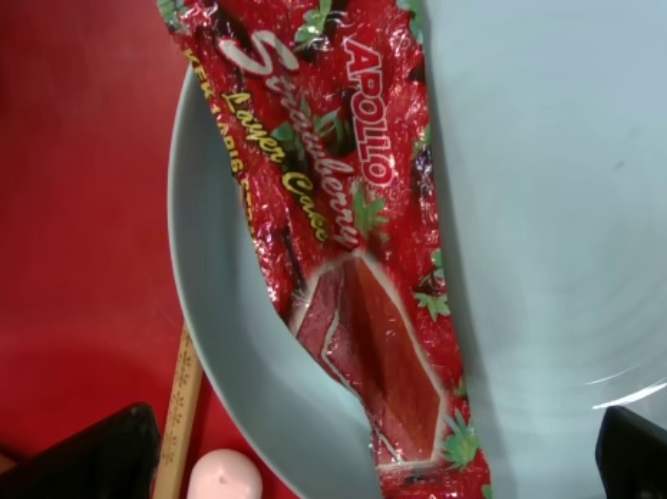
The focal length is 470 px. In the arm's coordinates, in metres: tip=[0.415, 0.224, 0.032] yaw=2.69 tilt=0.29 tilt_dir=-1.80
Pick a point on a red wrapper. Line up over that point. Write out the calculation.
Red wrapper: pixel (306, 65)
Where the gripper would land: (382, 384)
Gap right in the image: about -0.017 m
Gap up in the image: about 0.076 m
Image right, in the arm's axes = (cos(yaw), sin(yaw)) = (cos(2.69), sin(2.69)) = (-0.900, 0.436)
Image up, in the arm's axes = (-sin(yaw), cos(yaw)) = (-0.436, -0.900)
Move = gap right * image right + gap up * image up = -0.017 * (-0.900, 0.436) + 0.076 * (-0.436, -0.900) = (-0.018, -0.076) m
Target = tip + move = (0.415, 0.224) + (-0.018, -0.076) = (0.397, 0.148) m
Distance to move = sqrt((-0.018)^2 + (-0.076)^2) = 0.078 m
Lined up before moving (within 0.02 m)? 0.078 >= 0.02, so no
